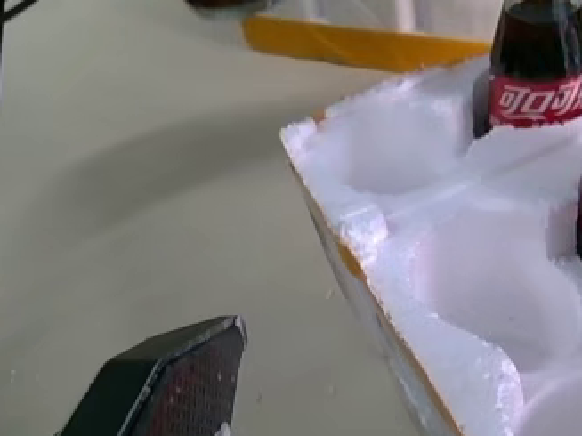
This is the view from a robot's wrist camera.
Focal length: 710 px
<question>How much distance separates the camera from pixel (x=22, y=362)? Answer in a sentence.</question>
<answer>Pixel (x=22, y=362) appears at a camera distance of 16.2 inches.</answer>
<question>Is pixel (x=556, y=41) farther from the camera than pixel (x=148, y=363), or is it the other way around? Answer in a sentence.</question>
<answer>Between pixel (x=556, y=41) and pixel (x=148, y=363), the object deeper in the scene is pixel (x=556, y=41).</answer>
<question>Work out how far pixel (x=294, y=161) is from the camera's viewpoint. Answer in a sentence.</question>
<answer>The depth of pixel (x=294, y=161) is 13.3 inches.</answer>
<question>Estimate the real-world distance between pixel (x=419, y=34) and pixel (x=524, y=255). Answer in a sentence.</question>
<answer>The vector from pixel (x=419, y=34) to pixel (x=524, y=255) has a length of 9.9 inches.</answer>
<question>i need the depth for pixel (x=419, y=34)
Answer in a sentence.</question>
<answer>Pixel (x=419, y=34) sits 19.4 inches from the camera.</answer>
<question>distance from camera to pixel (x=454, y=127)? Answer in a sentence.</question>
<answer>The distance between the camera and pixel (x=454, y=127) comes out to 13.5 inches.</answer>
